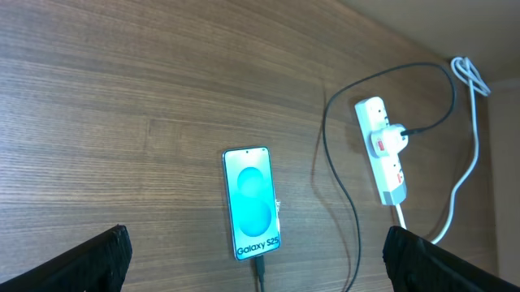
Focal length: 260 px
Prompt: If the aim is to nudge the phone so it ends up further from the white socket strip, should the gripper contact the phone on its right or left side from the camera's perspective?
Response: Right

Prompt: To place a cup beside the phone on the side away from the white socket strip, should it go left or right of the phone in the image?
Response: Left

